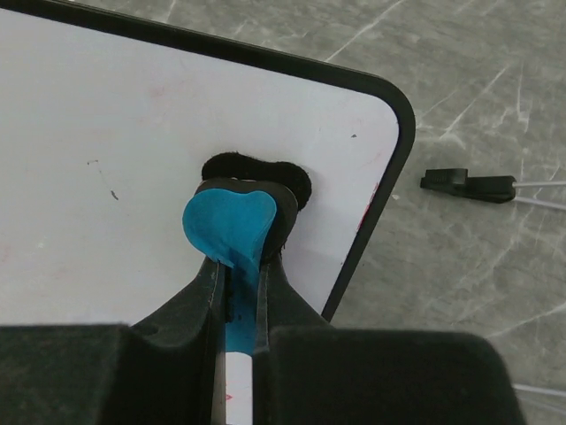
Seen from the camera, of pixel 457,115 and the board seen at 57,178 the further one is pixel 457,115.
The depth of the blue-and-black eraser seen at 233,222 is 0.120m.
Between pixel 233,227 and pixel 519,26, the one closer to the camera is pixel 233,227.
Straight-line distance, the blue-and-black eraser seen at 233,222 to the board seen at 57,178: 0.066m.
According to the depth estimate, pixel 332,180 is 0.131m from the camera.
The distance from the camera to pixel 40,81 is 0.113m.
